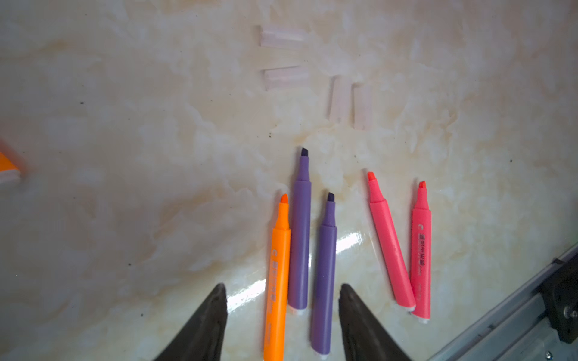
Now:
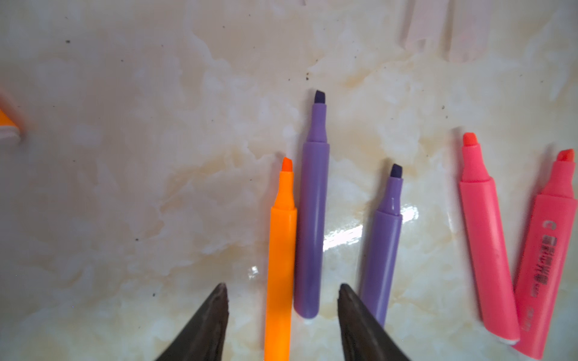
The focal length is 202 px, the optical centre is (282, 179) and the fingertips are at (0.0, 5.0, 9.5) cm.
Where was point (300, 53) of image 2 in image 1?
[265, 120]
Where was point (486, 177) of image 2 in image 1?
[382, 198]
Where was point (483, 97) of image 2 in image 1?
[376, 150]
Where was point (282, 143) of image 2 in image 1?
[254, 180]
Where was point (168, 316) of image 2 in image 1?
[155, 334]
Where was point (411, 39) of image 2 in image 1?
[332, 116]
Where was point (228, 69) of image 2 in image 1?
[214, 128]
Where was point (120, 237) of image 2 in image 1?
[115, 262]
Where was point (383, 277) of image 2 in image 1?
[328, 273]
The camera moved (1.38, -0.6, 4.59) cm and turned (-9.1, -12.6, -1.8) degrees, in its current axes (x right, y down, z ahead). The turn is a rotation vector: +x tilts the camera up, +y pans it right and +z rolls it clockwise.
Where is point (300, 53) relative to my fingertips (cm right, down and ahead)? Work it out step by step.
Match in image 1: (265, 120)
Lens distortion: small
With the camera's turn undone = (265, 120) rotated by (9.1, 12.6, 1.8) degrees = (313, 83)
Shift in y = 83 − 53 = 30 px
Pixels from centre = 83 − 179 = -96 px
Depth = (focal length × move down − pixels from centre × move ahead) / shift = (202 × (-0.6) − (-96) × 4.59) / 30 = (-121.2 − (-440.64)) / 30 = 319.44 / 30 = 10.6 cm
Right of the camera ≈ 1.0 cm
Down from the camera ≈ -6.2 cm
Offset = (right, down, depth) − fingertips = (1.0, -6.2, 10.6) − (0.0, 5.0, 9.5) = (1.0, -11.2, 1.1) cm
Between the fingers? no
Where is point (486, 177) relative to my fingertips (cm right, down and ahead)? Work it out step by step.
Match in image 1: (382, 198)
Lens distortion: small
With the camera's turn undone = (382, 198) rotated by (9.1, 12.6, 1.8) degrees = (444, 171)
Shift in x = 444 − 486 = -42 px
Pixels from centre = 444 − 282 = 162 px
Depth = (focal length × move right − pixels from centre × move ahead) / shift = (202 × 1.38 − 162 × 4.59) / (-42) = (278.76 − 743.58) / (-42) = -464.82 / (-42) = 11.1 cm
Right of the camera = (x − centre x) × depth / focal length = (486 − 282) × 11.1 / 202 = 11.2 cm
Down from the camera = (y − centre y) × depth / focal length = (177 − 179) × 11.1 / 202 = -0.1 cm
Offset = (right, down, depth) − fingertips = (11.2, -0.1, 11.1) − (0.0, 5.0, 9.5) = (11.2, -5.1, 1.6) cm
Between the fingers? no
